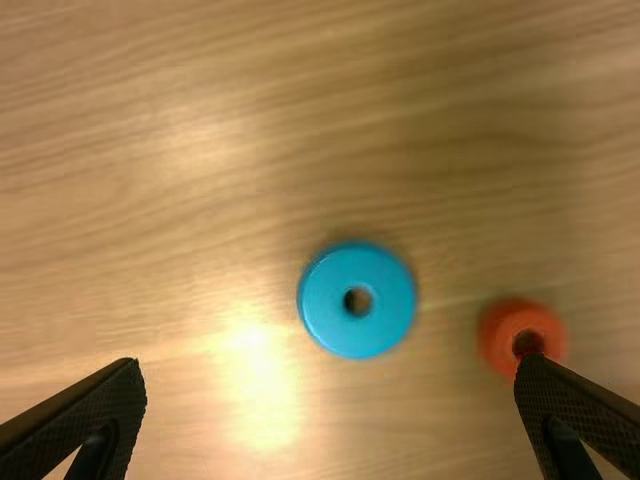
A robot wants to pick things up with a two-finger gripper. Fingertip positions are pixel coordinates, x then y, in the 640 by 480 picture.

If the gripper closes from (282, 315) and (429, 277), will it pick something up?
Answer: Yes

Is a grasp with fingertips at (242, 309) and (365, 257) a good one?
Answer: No

